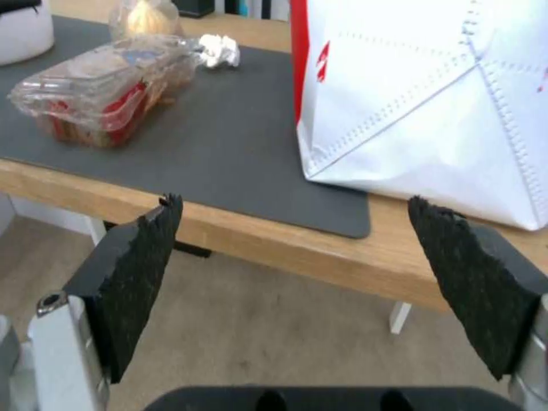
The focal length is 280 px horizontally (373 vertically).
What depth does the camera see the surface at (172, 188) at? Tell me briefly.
About 24.1 centimeters.

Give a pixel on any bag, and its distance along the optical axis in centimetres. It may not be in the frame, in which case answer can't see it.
(427, 96), 19.7 centimeters

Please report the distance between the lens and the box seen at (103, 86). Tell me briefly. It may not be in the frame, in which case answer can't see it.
Approximately 27.3 centimeters.

